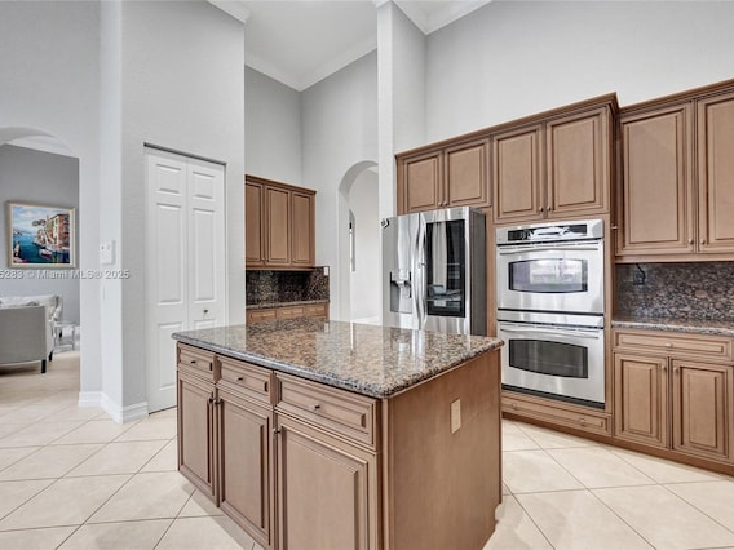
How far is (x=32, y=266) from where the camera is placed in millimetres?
6695

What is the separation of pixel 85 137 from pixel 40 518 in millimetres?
3175

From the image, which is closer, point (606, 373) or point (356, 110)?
point (606, 373)

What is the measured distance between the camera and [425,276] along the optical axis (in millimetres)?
3221

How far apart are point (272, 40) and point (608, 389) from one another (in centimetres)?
506

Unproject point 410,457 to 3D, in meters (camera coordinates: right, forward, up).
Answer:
(0.13, 1.13, -0.56)

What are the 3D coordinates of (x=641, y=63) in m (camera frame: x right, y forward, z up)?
(2.17, 2.86, 1.67)

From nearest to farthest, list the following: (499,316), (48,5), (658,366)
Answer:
(658,366) → (499,316) → (48,5)

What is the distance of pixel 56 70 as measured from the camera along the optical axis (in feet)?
11.5

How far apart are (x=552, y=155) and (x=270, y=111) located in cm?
393

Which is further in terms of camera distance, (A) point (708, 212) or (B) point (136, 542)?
(A) point (708, 212)

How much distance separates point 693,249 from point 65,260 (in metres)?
9.06

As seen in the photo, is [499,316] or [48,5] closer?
[499,316]

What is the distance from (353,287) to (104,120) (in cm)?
515

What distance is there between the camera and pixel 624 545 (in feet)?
5.27

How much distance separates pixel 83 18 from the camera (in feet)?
11.7

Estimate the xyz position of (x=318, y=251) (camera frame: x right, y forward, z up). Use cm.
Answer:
(-68, 523, 34)

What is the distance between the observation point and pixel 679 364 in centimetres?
221

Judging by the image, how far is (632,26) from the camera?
289 cm

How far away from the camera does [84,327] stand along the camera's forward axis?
359 centimetres

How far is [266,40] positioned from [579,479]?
5342 mm

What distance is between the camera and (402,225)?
339cm

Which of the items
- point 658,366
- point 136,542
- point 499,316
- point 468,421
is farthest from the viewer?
point 499,316
